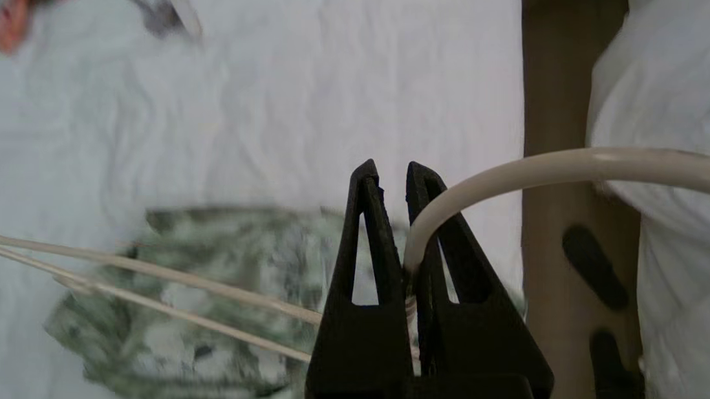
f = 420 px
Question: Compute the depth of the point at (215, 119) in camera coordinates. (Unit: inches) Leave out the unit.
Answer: 22.4

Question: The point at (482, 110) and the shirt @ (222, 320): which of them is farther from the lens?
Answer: point at (482, 110)

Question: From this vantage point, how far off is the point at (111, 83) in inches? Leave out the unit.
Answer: 22.2

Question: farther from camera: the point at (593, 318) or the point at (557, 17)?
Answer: point at (557, 17)

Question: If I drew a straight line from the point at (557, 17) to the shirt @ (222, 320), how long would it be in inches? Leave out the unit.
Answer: 59.6

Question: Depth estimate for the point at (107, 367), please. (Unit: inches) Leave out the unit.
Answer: 17.4

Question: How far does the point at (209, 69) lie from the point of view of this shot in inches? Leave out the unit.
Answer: 23.2

